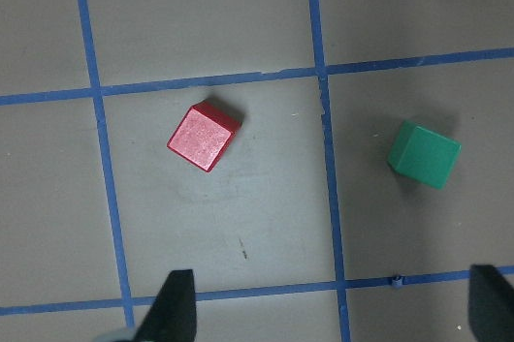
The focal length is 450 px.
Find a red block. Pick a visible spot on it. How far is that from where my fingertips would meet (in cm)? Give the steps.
Where the fingertips would meet: at (328, 277), depth ≈ 16.0 cm
Red block: at (206, 133), depth ≈ 43.1 cm
Ahead = object depth - fingertip depth = 43.1 - 16.0 = 27.1 cm
Right of the fingertips ≈ -9.6 cm
Down from the fingertips ≈ -4.1 cm
Distance = √(ahead² + right² + down²) = √(27.1² + (-9.6)² + (-4.1)²) = 29.0 cm
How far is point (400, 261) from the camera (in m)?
0.495
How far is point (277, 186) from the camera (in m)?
0.487
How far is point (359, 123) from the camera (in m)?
0.477
